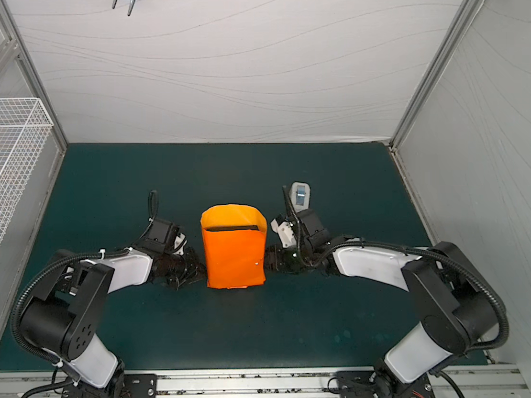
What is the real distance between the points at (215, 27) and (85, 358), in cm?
81.9
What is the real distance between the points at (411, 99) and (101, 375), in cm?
116.2
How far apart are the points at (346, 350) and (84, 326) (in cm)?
63.6
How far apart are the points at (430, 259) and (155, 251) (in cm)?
51.7
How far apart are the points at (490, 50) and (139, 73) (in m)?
0.927
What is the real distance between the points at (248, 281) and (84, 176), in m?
0.656
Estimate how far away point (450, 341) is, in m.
0.475
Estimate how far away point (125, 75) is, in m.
1.053
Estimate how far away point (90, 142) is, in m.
1.322
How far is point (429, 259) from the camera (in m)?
0.527
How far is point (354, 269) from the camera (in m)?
0.638
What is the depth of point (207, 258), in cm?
83.2
